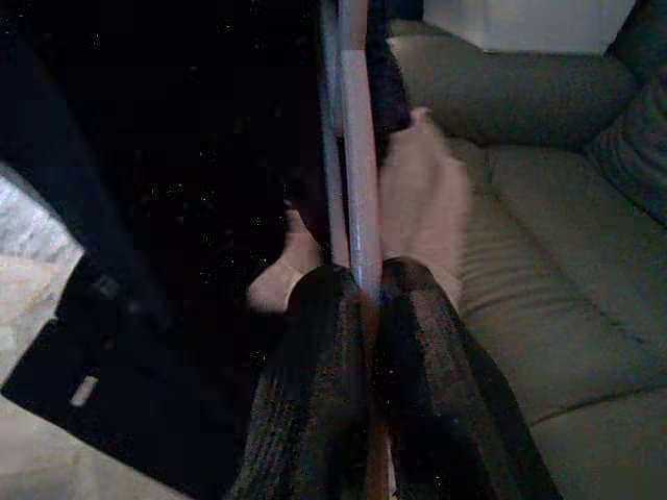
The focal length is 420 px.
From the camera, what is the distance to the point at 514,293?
54.3cm

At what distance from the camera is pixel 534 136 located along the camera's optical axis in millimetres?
850

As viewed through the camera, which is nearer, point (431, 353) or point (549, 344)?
point (431, 353)

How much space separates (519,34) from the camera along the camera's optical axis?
2.678 feet

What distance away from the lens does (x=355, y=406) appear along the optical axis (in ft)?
0.197

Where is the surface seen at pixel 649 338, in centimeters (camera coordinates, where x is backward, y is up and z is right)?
(-52.1, -11.8, 39.8)

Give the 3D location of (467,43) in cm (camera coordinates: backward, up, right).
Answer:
(-82.3, 39.5, 26.8)

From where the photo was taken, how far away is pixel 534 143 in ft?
2.818

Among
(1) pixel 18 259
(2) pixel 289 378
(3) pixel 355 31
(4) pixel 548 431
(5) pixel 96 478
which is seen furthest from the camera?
(1) pixel 18 259

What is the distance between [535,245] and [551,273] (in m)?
0.060

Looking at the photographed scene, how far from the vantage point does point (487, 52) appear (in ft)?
2.667

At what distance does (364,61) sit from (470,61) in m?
0.804

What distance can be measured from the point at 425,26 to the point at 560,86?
309 millimetres

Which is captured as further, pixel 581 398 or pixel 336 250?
pixel 581 398

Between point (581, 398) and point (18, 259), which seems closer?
point (581, 398)

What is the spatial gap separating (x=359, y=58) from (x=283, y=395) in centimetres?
7.3

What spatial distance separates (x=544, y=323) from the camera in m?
0.510

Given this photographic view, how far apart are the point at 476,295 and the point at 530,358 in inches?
4.03

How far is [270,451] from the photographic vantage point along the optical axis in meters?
0.054

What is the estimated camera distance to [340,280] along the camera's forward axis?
8.0 cm

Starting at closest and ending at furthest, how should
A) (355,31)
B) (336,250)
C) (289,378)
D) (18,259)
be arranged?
(289,378) < (355,31) < (336,250) < (18,259)

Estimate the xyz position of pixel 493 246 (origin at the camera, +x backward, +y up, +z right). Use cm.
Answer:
(-60.0, -0.4, 23.2)

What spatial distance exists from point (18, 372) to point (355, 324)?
0.134m
